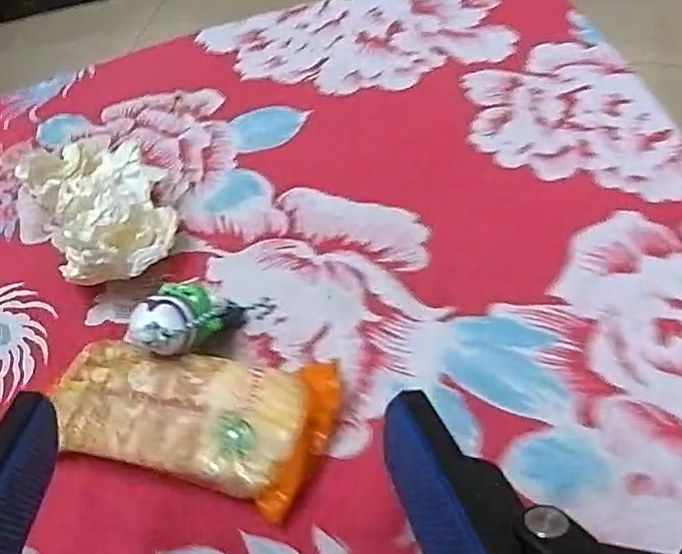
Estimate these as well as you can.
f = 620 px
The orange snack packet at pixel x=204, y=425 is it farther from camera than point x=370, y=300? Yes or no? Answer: No
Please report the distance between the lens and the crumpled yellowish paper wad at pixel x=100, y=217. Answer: Approx. 209 millimeters
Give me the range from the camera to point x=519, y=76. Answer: Approx. 279 millimeters
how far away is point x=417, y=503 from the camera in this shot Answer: Approx. 103 millimeters
